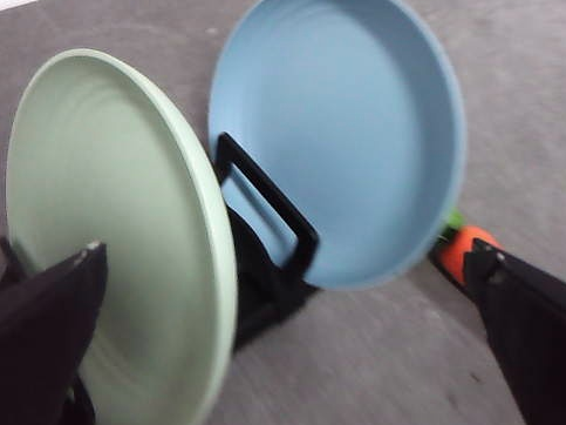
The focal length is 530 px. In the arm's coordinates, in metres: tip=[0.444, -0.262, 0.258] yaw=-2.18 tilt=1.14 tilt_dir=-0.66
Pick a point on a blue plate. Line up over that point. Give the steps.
Blue plate: pixel (339, 128)
Spot straight below the gripper: below the image
Offset right in the image: about 0.048 m
Offset up in the image: about 0.190 m
Image right, in the arm's axes = (cos(yaw), sin(yaw)) = (cos(-2.18), sin(-2.18)) = (-0.572, -0.820)
Image up, in the arm's axes = (-sin(yaw), cos(yaw)) = (0.820, -0.572)
Move = offset right * image right + offset up * image up = 0.048 * (-0.572, -0.820) + 0.190 * (0.820, -0.572) = (0.128, -0.148) m
New position = tip + move = (0.444, -0.262) + (0.128, -0.148) = (0.572, -0.410) m
Length of the move = sqrt(0.128^2 + (-0.148)^2) = 0.196 m
Lined up to begin with (within 0.02 m)? 0.196 >= 0.02, so no
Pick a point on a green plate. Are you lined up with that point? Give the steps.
Green plate: pixel (117, 222)
Spot straight below the gripper: below the image
Offset right in the image: about -0.082 m
Offset up in the image: about 0.106 m
Image right, in the arm's axes = (cos(yaw), sin(yaw)) = (cos(-2.18), sin(-2.18)) = (-0.572, -0.820)
Image up, in the arm's axes = (-sin(yaw), cos(yaw)) = (0.820, -0.572)
Move = offset right * image right + offset up * image up = -0.082 * (-0.572, -0.820) + 0.106 * (0.820, -0.572) = (0.134, 0.007) m
New position = tip + move = (0.444, -0.262) + (0.134, 0.007) = (0.578, -0.255) m
Length of the move = sqrt(0.134^2 + 0.007^2) = 0.134 m
Lined up (within 0.02 m)? 0.134 >= 0.02, so no
